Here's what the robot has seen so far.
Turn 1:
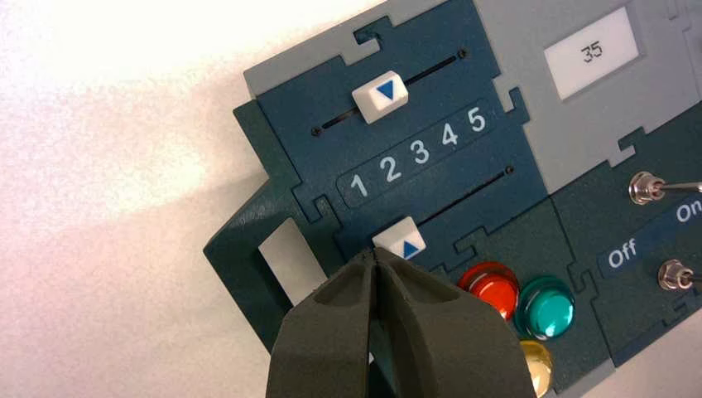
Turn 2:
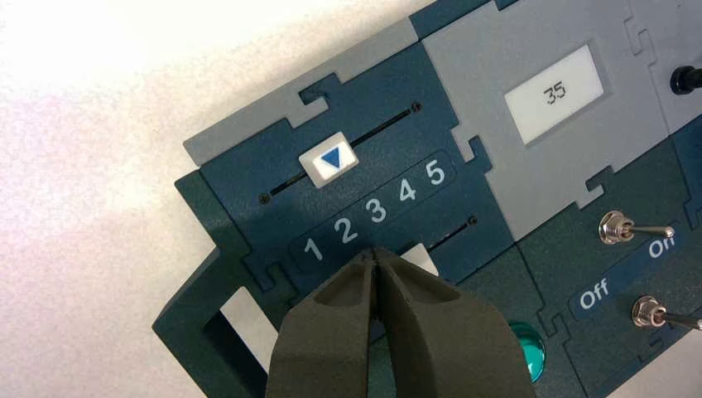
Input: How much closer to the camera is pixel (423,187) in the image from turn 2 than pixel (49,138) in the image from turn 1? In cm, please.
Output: 5
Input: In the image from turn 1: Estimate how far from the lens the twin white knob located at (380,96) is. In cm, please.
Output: 13
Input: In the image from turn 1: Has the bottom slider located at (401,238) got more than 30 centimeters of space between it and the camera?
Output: no
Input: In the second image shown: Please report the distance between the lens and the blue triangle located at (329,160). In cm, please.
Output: 13
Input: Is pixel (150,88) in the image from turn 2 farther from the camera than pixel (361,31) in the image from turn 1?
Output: yes
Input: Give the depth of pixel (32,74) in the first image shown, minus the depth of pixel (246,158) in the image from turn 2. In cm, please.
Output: 6
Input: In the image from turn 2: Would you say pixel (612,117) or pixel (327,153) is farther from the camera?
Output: pixel (612,117)
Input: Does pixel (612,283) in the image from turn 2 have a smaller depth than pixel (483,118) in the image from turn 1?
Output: no
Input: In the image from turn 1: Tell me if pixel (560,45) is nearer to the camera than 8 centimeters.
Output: no
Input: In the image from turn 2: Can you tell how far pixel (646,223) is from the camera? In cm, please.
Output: 18
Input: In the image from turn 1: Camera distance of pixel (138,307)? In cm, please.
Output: 22
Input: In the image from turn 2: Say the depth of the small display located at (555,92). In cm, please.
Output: 16
